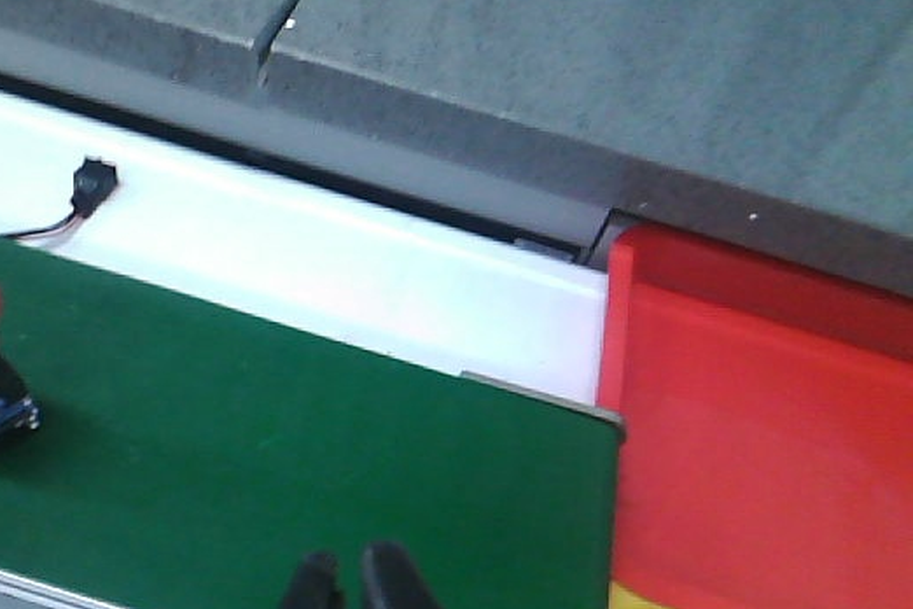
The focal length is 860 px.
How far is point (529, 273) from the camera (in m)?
0.54
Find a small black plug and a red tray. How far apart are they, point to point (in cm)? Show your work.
Small black plug: at (95, 181), depth ≈ 51.6 cm
Red tray: at (759, 373), depth ≈ 51.2 cm
Offset across the image ≈ 41.0 cm
Depth offset = 51.6 - 51.2 = 0.4 cm
Total distance = √(offset across the image² + depth offset²) = √(41.0² + 0.4²) = 41.0 cm
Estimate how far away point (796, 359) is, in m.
0.52
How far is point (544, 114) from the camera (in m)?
0.48
